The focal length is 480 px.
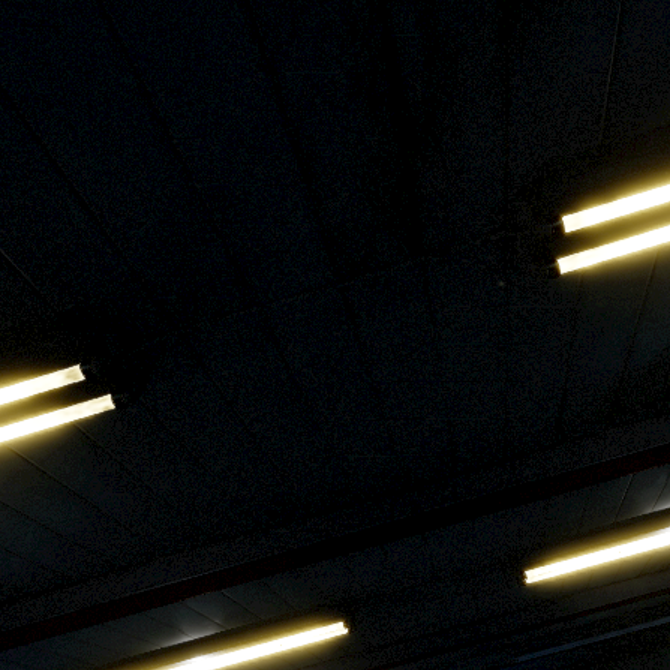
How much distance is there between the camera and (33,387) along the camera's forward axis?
173 centimetres

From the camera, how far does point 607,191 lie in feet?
5.34

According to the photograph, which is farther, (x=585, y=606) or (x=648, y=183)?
(x=585, y=606)

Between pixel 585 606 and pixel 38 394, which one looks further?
pixel 585 606

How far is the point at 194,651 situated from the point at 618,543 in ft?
13.2

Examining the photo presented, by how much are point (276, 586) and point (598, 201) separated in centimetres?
357

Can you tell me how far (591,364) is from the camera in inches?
95.9

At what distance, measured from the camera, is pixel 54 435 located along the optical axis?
2209mm

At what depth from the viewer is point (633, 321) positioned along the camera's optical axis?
2.26m

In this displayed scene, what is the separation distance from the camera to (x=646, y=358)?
247 centimetres

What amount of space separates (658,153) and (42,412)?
2458 mm

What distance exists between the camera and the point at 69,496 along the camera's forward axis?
2.53 m

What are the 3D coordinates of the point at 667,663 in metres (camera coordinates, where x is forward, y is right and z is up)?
(7.41, 5.76, -5.68)

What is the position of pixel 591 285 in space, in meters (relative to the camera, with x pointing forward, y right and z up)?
(2.06, 1.13, 0.21)

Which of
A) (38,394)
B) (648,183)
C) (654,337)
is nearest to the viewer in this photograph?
(648,183)

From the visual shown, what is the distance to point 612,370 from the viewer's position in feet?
8.19

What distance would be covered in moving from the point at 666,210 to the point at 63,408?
94.2 inches

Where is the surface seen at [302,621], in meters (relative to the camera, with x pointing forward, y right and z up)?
(4.20, -0.29, -2.64)

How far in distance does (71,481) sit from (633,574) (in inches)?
235

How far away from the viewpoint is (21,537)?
107 inches

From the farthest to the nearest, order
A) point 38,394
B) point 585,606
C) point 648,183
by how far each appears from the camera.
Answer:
point 585,606, point 38,394, point 648,183

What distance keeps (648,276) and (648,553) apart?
4237 mm

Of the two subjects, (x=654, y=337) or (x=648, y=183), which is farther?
(x=654, y=337)
